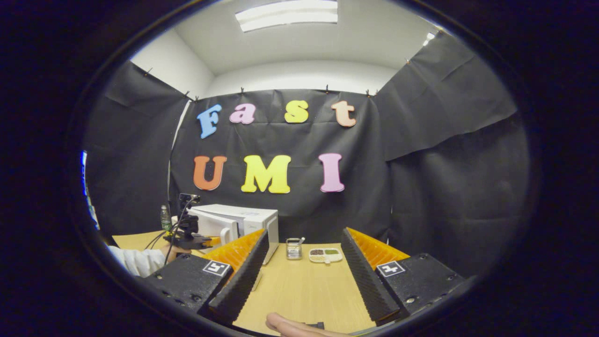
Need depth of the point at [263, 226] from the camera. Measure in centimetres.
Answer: 52.9 cm or so.
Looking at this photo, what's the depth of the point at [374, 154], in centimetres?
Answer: Depth: 100.1 cm.
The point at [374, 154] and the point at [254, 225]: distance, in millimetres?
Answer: Straight line: 942 mm.
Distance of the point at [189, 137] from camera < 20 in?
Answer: Nope
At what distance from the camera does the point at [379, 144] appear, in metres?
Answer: Around 1.005 m.
